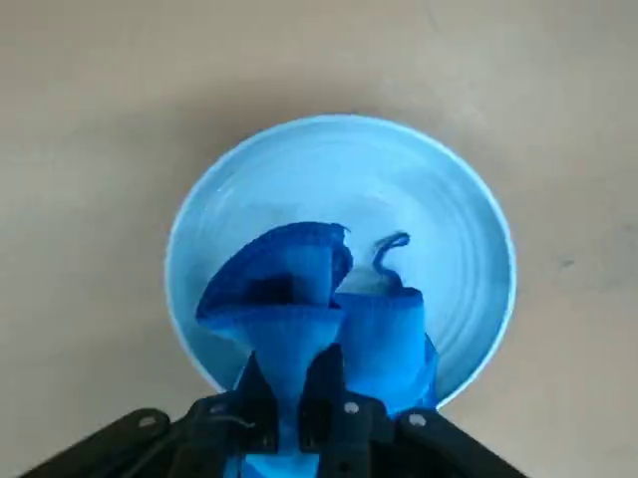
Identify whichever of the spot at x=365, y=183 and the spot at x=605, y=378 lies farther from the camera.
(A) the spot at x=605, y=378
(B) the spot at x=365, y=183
(A)
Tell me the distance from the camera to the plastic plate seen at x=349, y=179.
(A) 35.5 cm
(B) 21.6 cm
(B)
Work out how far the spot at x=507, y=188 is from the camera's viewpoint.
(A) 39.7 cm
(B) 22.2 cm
(B)
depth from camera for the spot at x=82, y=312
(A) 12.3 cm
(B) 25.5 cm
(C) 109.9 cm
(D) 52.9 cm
(B)
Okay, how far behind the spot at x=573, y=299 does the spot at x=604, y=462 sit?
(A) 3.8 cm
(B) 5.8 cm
(A)
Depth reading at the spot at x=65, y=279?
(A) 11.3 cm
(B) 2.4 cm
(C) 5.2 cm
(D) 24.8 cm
(D)
